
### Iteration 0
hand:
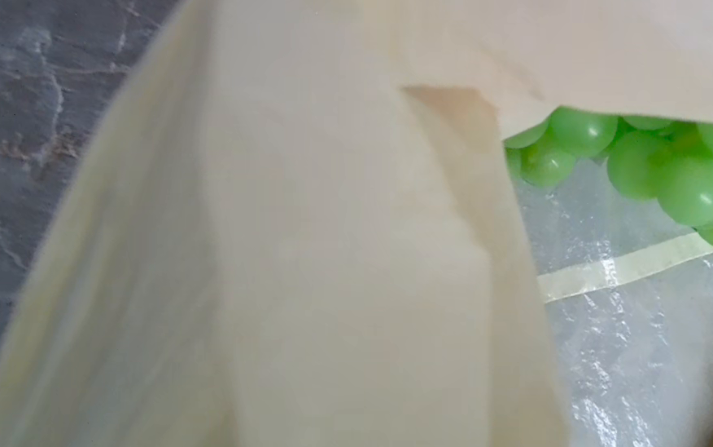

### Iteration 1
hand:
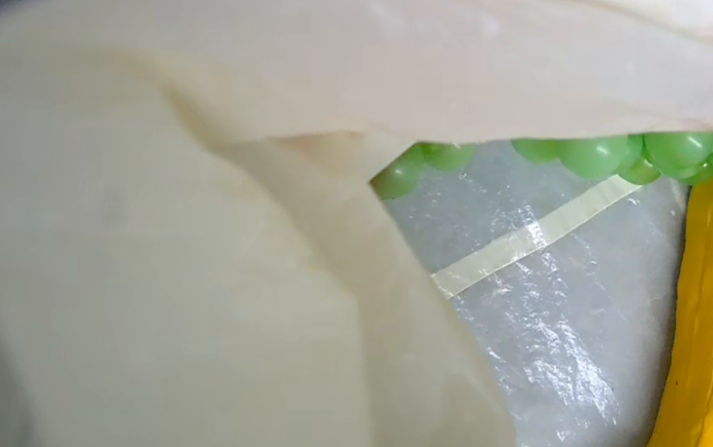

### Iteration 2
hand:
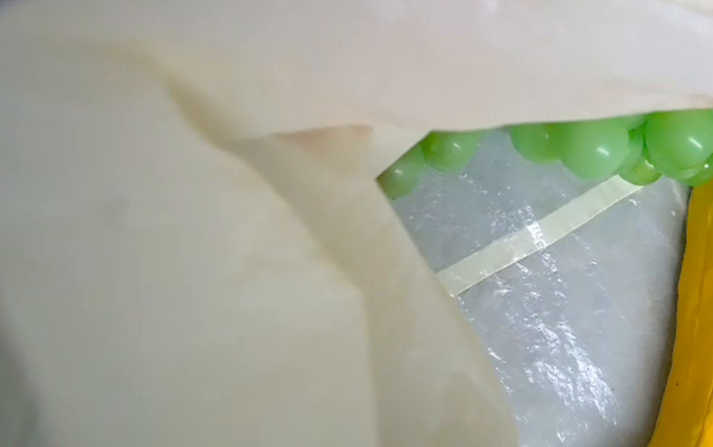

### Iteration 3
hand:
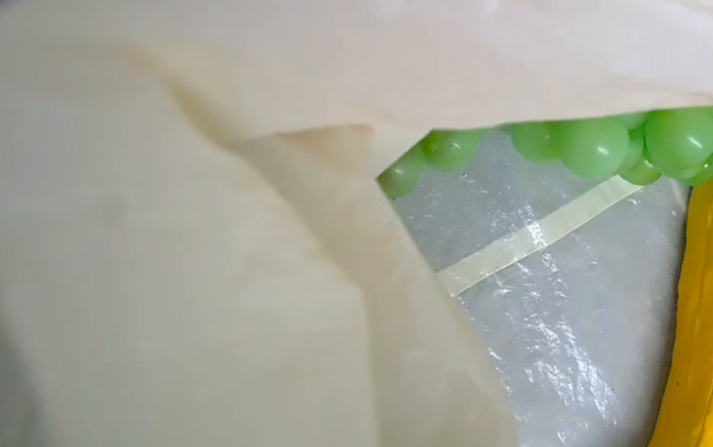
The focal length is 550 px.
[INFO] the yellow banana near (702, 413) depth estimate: 14.9 cm.
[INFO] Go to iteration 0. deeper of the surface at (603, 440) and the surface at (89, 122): The surface at (603, 440).
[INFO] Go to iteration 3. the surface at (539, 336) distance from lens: 17.0 cm.
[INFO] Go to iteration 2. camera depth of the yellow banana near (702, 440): 14.7 cm.
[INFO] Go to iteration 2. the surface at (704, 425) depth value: 14.9 cm.
